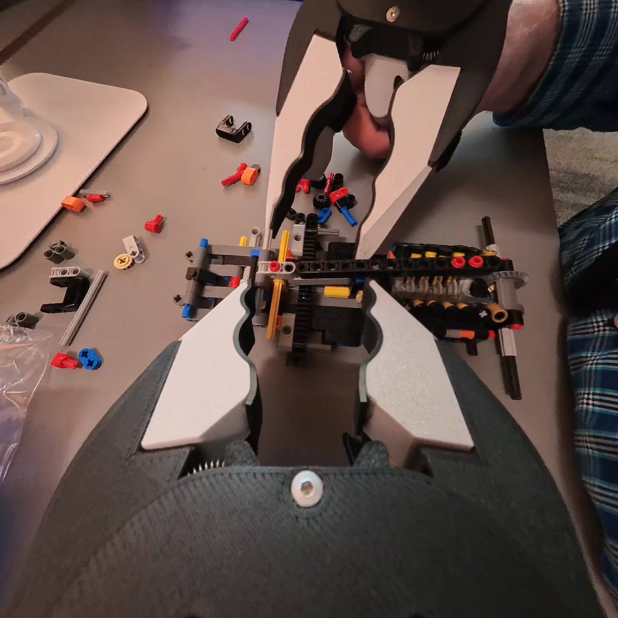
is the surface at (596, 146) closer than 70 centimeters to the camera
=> no
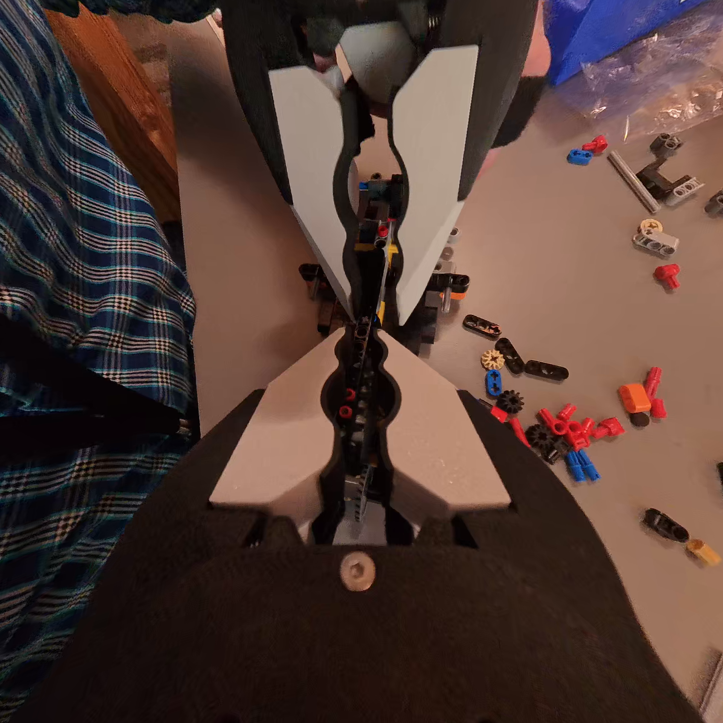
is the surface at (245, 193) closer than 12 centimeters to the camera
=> no
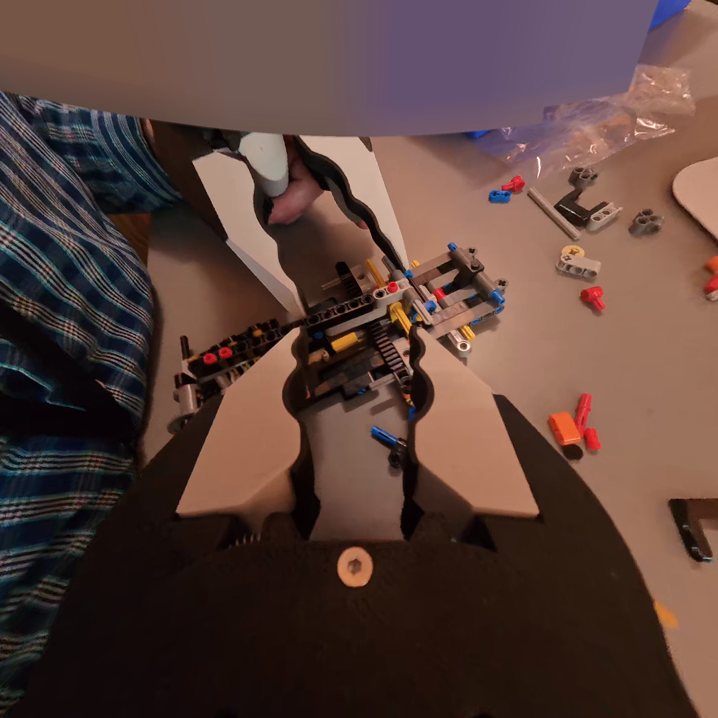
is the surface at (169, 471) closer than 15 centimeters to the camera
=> yes
